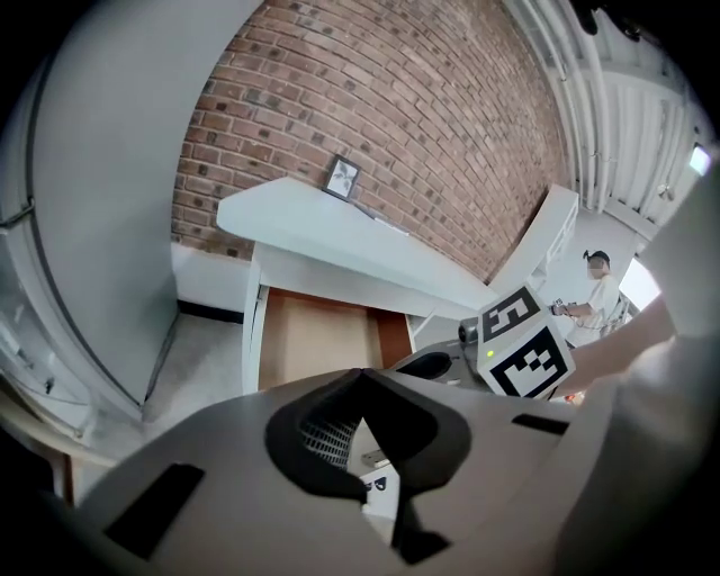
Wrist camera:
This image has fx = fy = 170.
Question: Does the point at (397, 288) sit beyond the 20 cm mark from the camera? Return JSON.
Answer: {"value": true}

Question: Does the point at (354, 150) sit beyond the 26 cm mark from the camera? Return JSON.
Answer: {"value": true}

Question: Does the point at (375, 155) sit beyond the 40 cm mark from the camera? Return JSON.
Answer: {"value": true}

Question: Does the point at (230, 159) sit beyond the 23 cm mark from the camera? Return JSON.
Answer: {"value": true}

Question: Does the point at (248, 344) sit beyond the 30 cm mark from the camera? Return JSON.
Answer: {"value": false}

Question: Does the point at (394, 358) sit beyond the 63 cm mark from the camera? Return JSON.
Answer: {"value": false}

